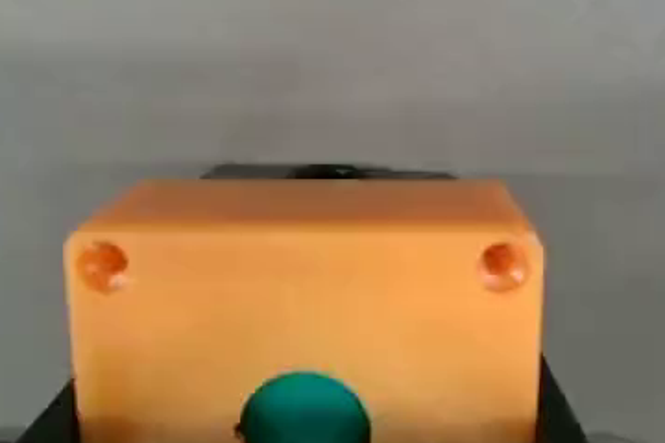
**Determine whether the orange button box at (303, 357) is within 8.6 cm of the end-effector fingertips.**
yep

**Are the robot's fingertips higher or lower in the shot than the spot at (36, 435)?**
higher

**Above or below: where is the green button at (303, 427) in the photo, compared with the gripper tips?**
below

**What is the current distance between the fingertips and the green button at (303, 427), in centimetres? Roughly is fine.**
~4 cm

